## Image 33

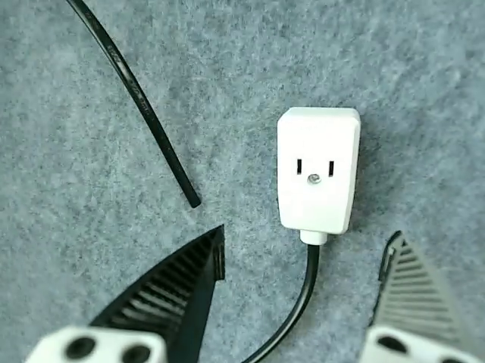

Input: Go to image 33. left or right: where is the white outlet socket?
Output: right
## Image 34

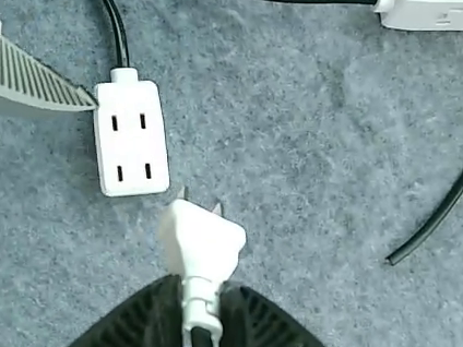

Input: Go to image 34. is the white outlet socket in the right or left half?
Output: left
